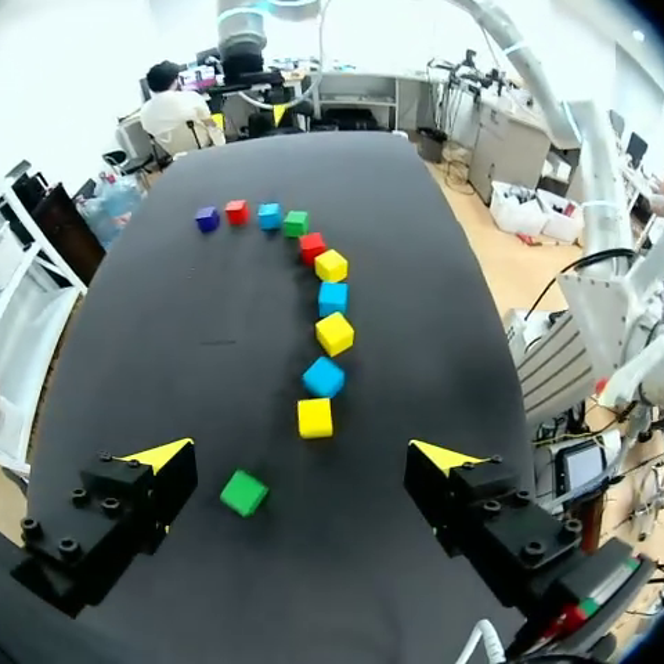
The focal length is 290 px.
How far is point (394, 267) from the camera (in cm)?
38.5
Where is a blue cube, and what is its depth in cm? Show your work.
Pixel: (324, 379)
Endpoints: (311, 366), (338, 392)
Size in pixels = sqrt((338 - 311)^2 + (392 - 366)^2) = 37 px
True size: about 3.7 cm
Depth = focal length * true size / size in pixels = 290 * 3.7 / 37 = 29.0 cm
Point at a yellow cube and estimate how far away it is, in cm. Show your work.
Pixel: (316, 414)
Endpoints: (313, 400), (316, 437)
Size in pixels = sqrt((316 - 313)^2 + (437 - 400)^2) = 37 px
True size: about 3.6 cm
Depth = focal length * true size / size in pixels = 290 * 3.6 / 37 = 28.2 cm
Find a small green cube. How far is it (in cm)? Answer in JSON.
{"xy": [245, 491], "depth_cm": 23.7}
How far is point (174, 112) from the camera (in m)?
1.38
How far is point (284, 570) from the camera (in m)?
0.21
